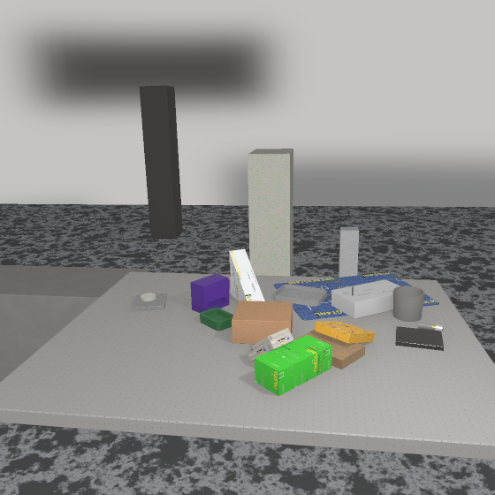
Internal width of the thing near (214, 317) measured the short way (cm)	4.2cm
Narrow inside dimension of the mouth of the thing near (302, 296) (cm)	9.0cm
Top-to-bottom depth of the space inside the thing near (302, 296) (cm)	1.2cm
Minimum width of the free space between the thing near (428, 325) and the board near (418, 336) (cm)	0.8cm
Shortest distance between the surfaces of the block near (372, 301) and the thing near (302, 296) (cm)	2.6cm
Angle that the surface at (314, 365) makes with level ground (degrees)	90°
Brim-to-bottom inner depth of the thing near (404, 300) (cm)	5.5cm
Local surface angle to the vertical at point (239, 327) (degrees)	0°
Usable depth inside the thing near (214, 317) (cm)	1.3cm
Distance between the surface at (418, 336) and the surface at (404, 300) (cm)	10.4cm
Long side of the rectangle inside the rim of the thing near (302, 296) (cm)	12.1cm
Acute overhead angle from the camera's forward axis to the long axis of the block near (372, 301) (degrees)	66°
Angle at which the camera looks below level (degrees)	16°
